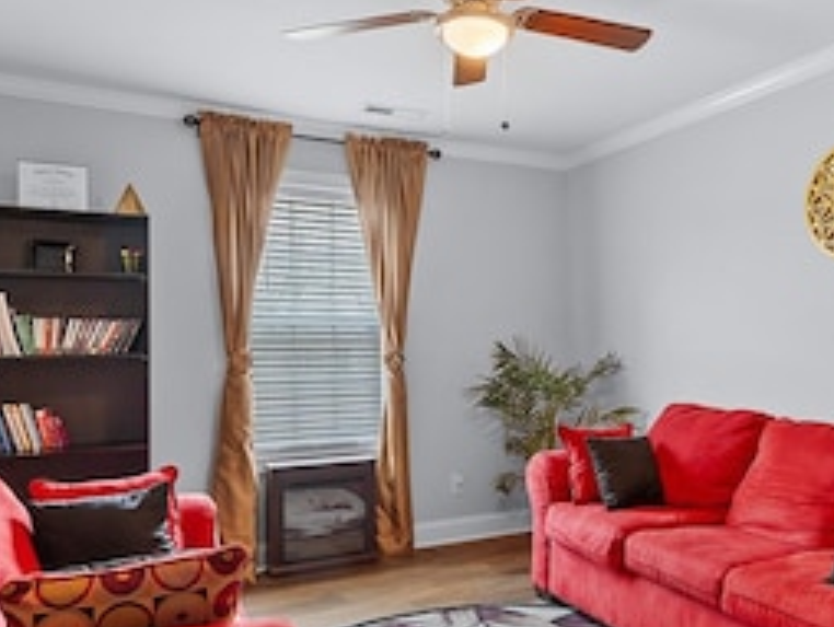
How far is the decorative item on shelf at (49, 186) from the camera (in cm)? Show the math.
Opposite edges: (17, 183), (89, 189)
Actual span ≈ 35.6 cm
Span in pixels = √((89 - 17)² + (189 - 183)²) = 72 px
Focal length ≈ 820 px
Depth = focal length · actual span / span in pixels = 820 · 35.6 / 72 = 405.4 cm
